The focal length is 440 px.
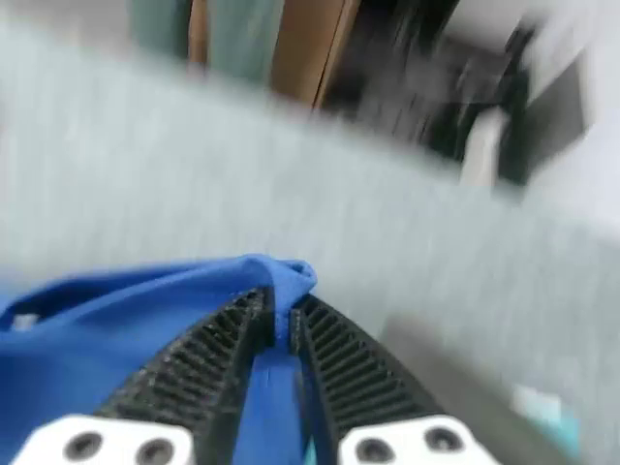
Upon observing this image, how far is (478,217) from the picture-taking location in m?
0.347

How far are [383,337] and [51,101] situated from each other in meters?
0.294

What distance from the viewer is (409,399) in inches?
3.42

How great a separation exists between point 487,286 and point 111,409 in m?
0.302

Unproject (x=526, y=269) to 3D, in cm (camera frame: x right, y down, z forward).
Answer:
(17.0, 3.2, 33.9)

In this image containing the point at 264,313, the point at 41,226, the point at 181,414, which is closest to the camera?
the point at 181,414

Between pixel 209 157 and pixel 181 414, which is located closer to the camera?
pixel 181 414

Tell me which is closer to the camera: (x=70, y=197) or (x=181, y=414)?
(x=181, y=414)

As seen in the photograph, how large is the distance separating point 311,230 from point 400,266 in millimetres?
71

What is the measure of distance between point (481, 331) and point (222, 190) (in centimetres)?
21.4

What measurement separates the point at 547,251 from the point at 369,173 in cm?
15.2

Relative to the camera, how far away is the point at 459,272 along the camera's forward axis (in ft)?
1.083

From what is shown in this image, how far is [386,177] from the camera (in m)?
0.346

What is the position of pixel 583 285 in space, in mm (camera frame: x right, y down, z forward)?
(216, 44, 342)

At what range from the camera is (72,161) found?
12.29 inches

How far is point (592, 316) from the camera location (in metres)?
0.335

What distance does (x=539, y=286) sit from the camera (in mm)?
336

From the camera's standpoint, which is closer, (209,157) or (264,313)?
(264,313)

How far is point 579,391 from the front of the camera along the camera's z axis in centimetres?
31.5

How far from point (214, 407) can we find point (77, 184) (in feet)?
0.889

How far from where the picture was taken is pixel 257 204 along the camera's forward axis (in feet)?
1.058

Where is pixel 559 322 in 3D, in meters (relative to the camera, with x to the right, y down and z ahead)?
(0.190, 0.070, 0.330)

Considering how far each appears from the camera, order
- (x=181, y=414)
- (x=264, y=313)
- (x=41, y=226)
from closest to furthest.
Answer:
(x=181, y=414) < (x=264, y=313) < (x=41, y=226)
